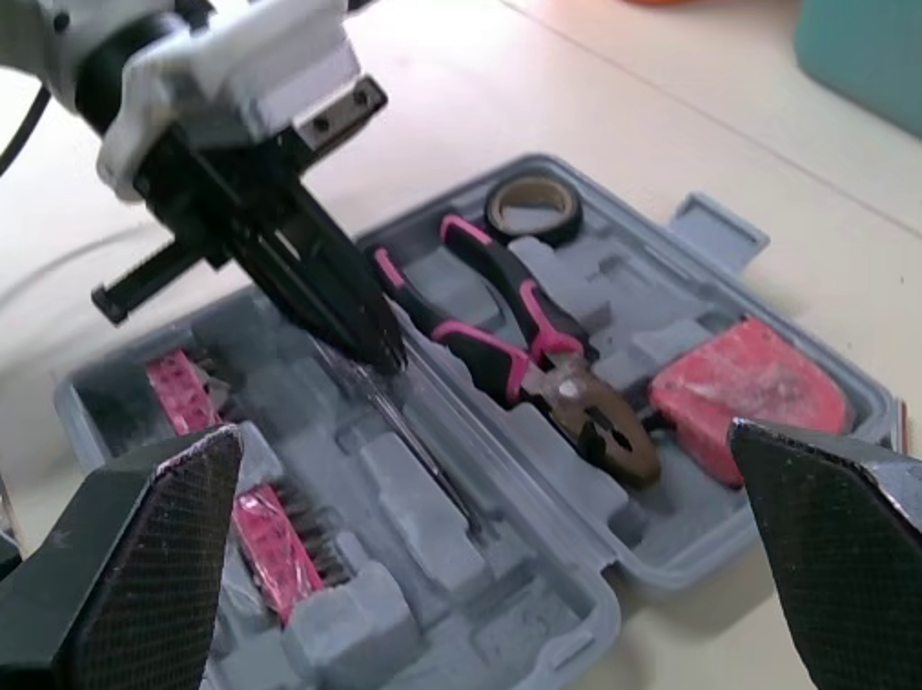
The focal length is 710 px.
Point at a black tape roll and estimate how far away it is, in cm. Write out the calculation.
Location: (522, 192)
Edges: (487, 203), (581, 213)
Size in the image = sqrt((581 - 487)^2 + (213 - 203)^2) = 95 px
Actual size: about 4.4 cm
Distance = focal length * actual size / size in the image = 710 * 4.4 / 95 = 32.9 cm
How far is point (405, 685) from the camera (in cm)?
20.7
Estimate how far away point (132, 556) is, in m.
0.066
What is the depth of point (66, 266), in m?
0.349
